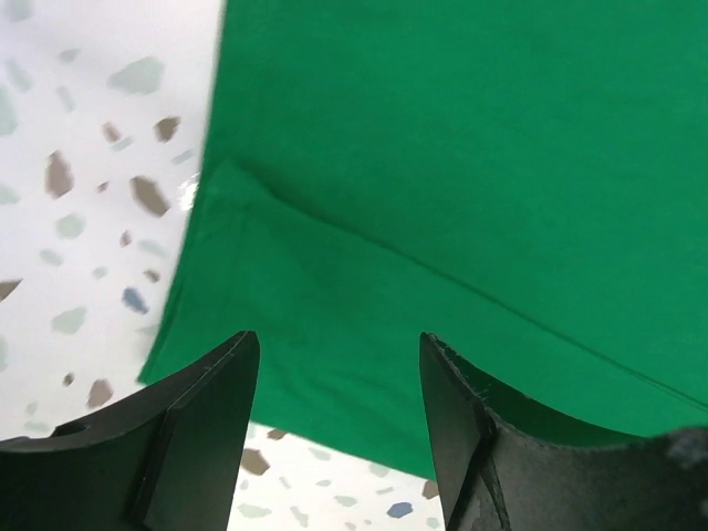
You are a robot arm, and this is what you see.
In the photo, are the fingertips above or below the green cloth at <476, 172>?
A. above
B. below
B
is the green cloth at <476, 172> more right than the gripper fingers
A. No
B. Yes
B
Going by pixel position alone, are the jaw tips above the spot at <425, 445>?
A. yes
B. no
A
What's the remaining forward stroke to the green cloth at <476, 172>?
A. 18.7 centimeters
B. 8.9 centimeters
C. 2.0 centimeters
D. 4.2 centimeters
B
